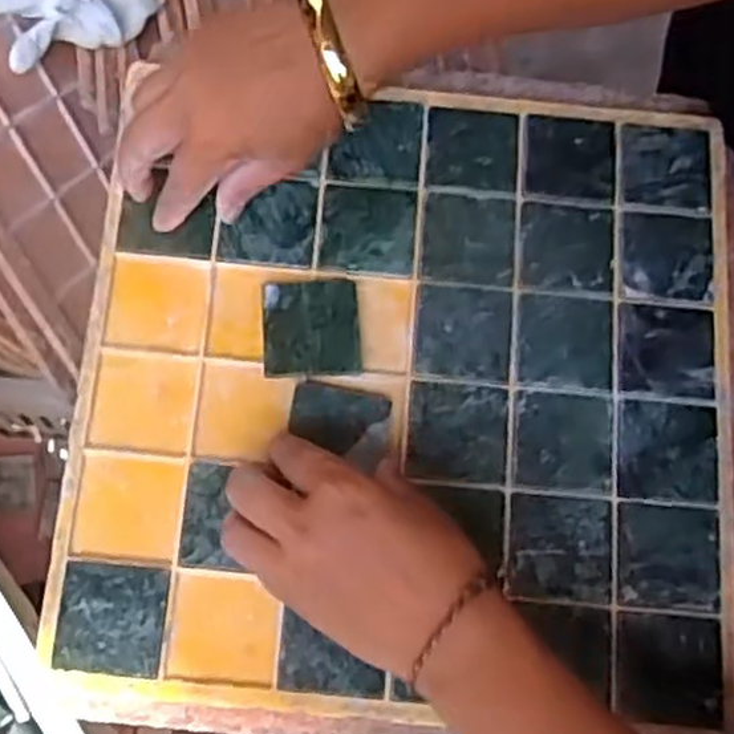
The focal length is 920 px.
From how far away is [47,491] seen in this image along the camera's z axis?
30.68 inches

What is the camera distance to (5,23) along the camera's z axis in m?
0.584

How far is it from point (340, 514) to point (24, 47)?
405 mm

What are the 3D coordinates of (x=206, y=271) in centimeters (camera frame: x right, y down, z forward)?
(-8.3, -4.9, 46.9)

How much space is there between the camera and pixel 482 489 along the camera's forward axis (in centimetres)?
45.1

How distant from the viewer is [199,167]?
41.2 centimetres

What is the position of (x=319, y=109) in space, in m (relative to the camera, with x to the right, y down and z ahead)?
(-0.021, -0.110, 0.400)

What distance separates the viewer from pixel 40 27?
0.594 meters

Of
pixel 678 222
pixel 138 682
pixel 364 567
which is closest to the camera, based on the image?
pixel 364 567

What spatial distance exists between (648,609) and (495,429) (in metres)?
0.112

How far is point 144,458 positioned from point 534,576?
0.197m

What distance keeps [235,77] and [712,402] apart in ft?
0.914

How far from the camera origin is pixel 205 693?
416mm

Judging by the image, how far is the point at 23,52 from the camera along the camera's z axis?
0.589 m

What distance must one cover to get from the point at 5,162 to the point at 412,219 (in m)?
0.271

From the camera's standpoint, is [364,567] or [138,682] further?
[138,682]

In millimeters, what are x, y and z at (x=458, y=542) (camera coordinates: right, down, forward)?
(36, 71, 367)

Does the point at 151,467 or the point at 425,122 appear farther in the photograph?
the point at 425,122

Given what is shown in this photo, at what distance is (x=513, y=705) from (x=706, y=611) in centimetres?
15.2

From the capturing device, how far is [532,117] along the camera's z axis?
1.666 ft

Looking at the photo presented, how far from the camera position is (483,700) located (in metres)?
0.334

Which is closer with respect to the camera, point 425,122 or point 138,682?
point 138,682

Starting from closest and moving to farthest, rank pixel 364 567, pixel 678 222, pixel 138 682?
pixel 364 567
pixel 138 682
pixel 678 222
